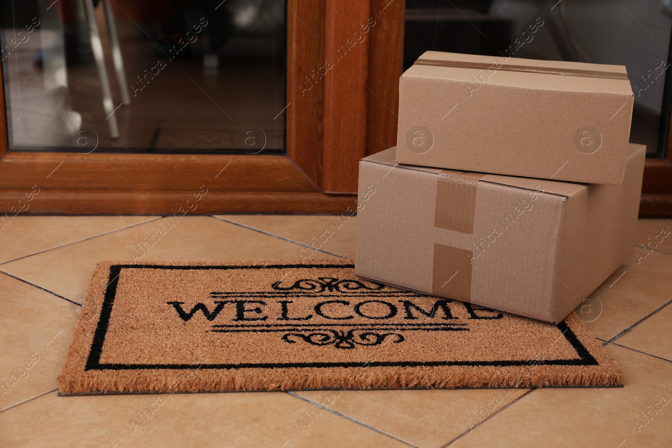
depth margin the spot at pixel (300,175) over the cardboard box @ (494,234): 0.39 m
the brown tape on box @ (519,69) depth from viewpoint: 1.21 m
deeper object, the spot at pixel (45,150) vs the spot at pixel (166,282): The spot at pixel (45,150)
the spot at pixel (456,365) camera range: 1.10 m
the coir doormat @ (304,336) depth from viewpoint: 1.15 m
